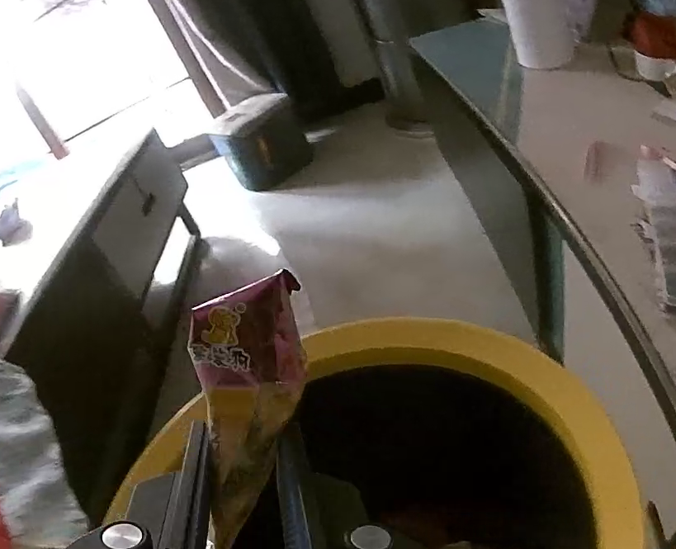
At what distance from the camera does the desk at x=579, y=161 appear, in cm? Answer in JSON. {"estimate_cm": 49.7}
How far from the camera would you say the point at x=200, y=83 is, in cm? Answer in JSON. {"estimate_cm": 205.6}
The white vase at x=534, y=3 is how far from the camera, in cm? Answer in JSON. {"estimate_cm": 64.8}
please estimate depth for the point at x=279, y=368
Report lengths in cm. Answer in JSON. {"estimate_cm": 11.8}
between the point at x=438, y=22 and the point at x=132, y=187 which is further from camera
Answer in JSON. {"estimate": "point at x=438, y=22"}
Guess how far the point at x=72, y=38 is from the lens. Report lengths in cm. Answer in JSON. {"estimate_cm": 191.2}
